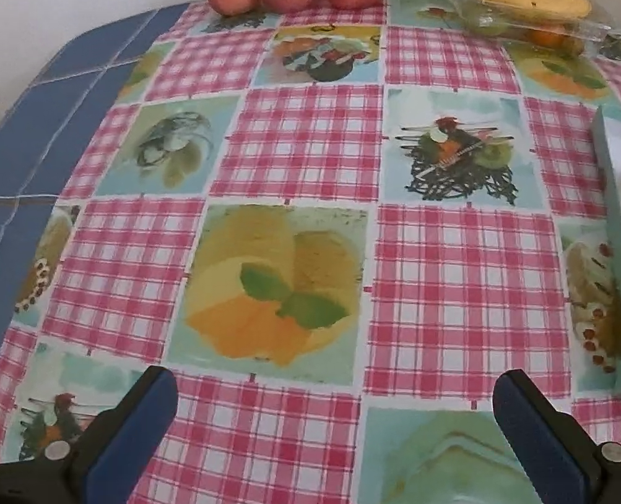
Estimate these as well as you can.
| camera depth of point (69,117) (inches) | 15.2 |
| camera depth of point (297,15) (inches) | 16.1 |
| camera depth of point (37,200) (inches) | 12.6 |
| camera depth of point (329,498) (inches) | 6.6 |
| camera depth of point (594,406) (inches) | 6.5 |
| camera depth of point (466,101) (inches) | 11.3 |
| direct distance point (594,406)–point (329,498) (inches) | 6.4 |
